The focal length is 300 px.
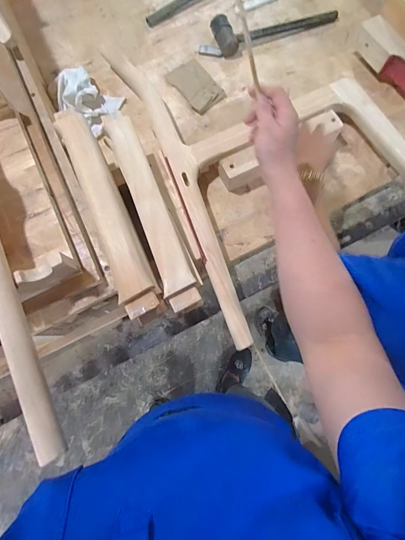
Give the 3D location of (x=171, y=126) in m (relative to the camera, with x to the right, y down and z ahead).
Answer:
(-0.069, -0.317, 0.631)

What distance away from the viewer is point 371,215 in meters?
0.660

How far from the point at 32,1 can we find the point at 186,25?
44.1cm

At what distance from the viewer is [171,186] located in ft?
1.940

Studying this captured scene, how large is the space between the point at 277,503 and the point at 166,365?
116.4 cm

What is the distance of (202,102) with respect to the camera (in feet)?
2.311

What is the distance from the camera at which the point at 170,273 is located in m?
0.487

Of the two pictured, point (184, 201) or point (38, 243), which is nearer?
point (38, 243)

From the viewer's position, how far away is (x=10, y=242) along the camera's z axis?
0.469 metres

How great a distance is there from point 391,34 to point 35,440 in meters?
0.985

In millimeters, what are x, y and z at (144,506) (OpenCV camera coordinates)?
(-43, 174, 232)

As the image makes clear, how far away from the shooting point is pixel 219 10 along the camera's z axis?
76.8 cm

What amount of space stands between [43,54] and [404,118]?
3.077ft

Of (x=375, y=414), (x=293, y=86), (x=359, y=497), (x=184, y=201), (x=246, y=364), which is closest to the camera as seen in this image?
(x=359, y=497)

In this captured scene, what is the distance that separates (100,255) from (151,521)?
1.242 ft

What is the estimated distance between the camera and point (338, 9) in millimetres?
757

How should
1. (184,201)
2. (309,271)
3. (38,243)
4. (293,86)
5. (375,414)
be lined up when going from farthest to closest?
(293,86)
(184,201)
(38,243)
(309,271)
(375,414)

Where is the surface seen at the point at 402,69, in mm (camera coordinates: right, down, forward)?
(460, -462, 652)

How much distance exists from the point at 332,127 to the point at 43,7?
0.845m

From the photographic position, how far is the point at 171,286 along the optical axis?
0.485 m

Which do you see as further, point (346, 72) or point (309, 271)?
point (346, 72)

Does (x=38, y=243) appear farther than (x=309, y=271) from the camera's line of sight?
Yes

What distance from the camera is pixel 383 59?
2.132ft
